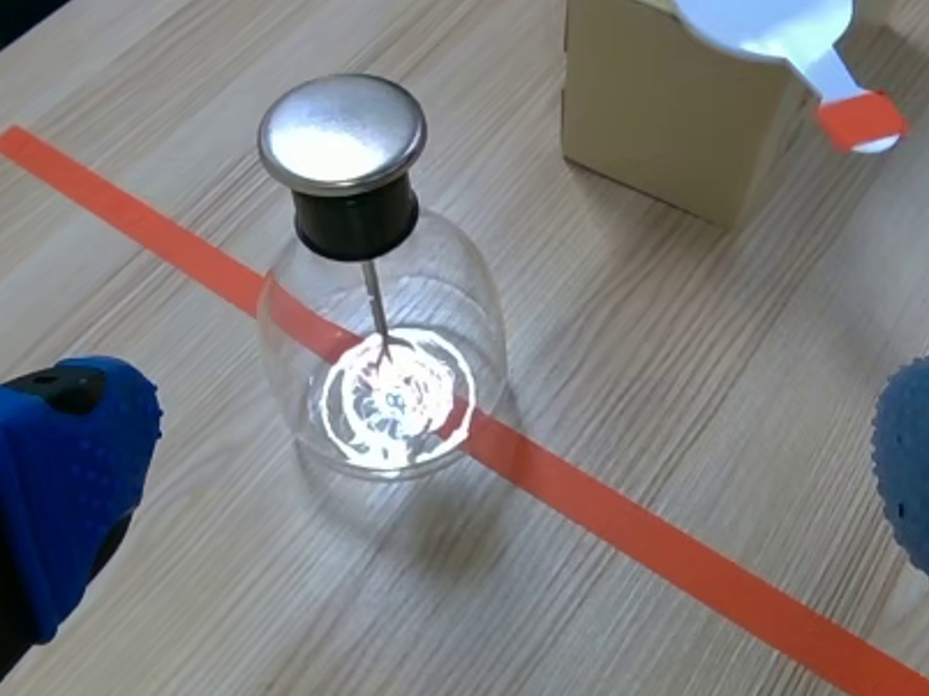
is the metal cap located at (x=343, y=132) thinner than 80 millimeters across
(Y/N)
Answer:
Y
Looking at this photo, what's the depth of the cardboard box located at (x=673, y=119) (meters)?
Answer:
0.393 meters
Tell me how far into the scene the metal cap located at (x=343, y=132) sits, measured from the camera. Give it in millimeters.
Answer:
262 millimeters
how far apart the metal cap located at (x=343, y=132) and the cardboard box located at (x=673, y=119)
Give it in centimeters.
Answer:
18.7 centimeters
